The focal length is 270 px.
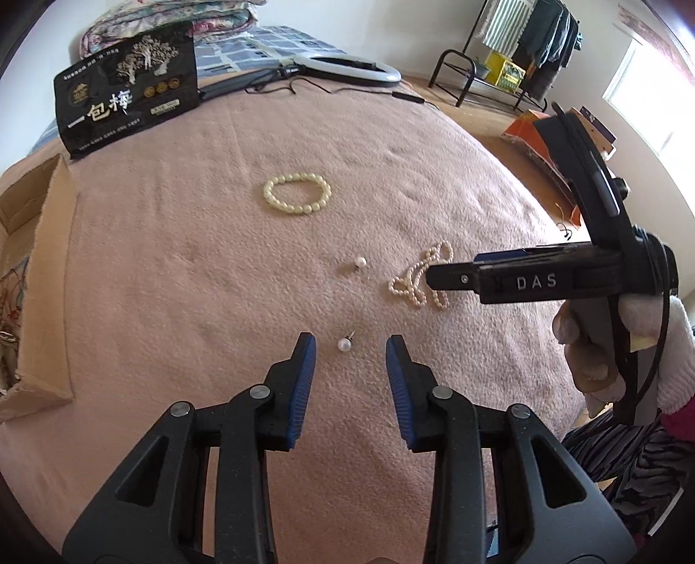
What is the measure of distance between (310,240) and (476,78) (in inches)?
78.88

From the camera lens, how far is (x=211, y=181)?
9.05 inches

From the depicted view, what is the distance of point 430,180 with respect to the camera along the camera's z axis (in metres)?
0.300

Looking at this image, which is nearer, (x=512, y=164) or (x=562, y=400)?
(x=562, y=400)

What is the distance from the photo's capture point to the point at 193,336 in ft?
0.509

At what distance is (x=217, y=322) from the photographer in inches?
6.48

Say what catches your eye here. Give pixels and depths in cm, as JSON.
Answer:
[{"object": "pink blanket", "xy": [196, 281], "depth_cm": 17.5}]

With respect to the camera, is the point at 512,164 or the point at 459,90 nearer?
the point at 512,164

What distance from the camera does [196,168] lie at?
235 mm

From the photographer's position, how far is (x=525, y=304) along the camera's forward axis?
9.22 inches

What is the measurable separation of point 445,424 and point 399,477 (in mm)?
116

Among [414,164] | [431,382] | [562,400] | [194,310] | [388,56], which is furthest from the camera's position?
[388,56]

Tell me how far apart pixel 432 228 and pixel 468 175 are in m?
0.148

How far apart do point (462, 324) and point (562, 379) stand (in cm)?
14.8

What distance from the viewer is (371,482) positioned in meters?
0.131

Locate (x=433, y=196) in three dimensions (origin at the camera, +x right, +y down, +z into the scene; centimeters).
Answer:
(9.6, -8.7, 28.5)

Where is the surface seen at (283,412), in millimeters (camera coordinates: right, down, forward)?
(-19, 42, 71)

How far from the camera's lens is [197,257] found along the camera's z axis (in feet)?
0.609
